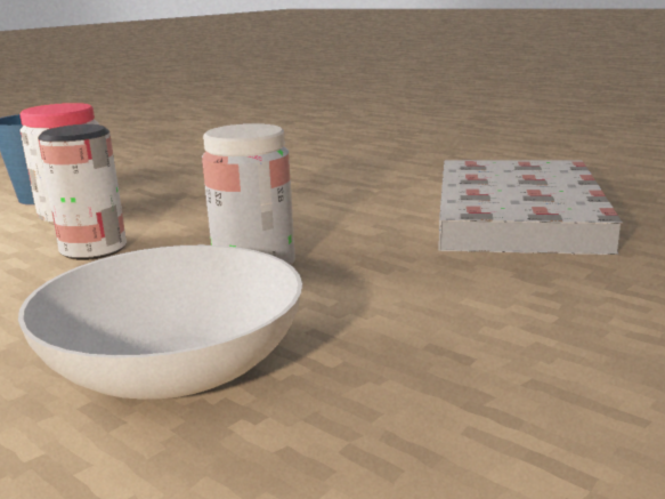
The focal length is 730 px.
Question: closer to camera: the book located at <525, 208> or the bowl located at <162, 319>?
1. the book
2. the bowl
Answer: 2.

Question: Need depth of the can located at <82, 191> from the camera.
1. 138.7 centimeters
2. 34.5 centimeters
3. 69.1 centimeters
Answer: 3.

Question: Could you estimate how far the surface at <163, 319> is from the camera?
1. 99.1 centimeters
2. 17.8 centimeters
3. 31.6 centimeters
4. 55.9 centimeters
Answer: 4.

Question: What's the distance from my viewpoint to the surface at <246, 117>?
1. 418.9 centimeters
2. 144.9 centimeters
3. 246.3 centimeters
Answer: 2.

Question: Which is farther from the spot the photo was taken from, the jar located at <249, 188> or the surface at <513, 340>?
1. the surface at <513, 340>
2. the jar located at <249, 188>
Answer: 2.

Question: closer one? the surface at <574, 163> / the surface at <221, 371>
1. the surface at <221, 371>
2. the surface at <574, 163>
Answer: 1.

